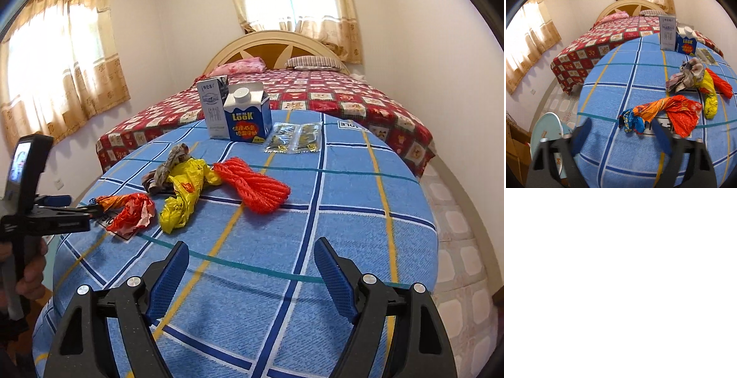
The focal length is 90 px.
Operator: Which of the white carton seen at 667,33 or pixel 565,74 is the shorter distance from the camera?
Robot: The white carton seen at 667,33
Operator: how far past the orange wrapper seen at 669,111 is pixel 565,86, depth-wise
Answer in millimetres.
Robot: 829 mm
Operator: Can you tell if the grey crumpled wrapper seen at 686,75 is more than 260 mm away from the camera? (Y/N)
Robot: N
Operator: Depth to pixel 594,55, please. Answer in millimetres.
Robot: 601 mm
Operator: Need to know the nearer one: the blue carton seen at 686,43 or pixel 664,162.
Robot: Pixel 664,162
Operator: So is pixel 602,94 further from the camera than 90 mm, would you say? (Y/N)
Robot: Y
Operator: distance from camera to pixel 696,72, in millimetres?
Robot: 118 mm
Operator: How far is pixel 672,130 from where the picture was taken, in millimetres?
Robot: 118 mm
